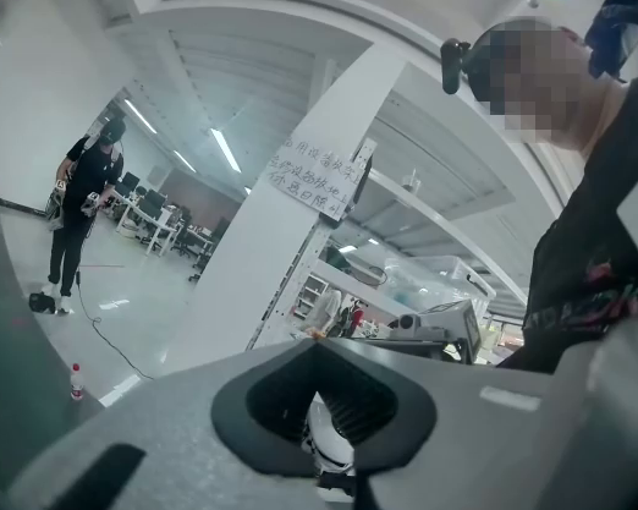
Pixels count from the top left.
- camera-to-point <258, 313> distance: 51.1 cm
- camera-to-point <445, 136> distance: 119.7 cm
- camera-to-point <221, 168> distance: 369.5 cm
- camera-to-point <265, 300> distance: 51.6 cm
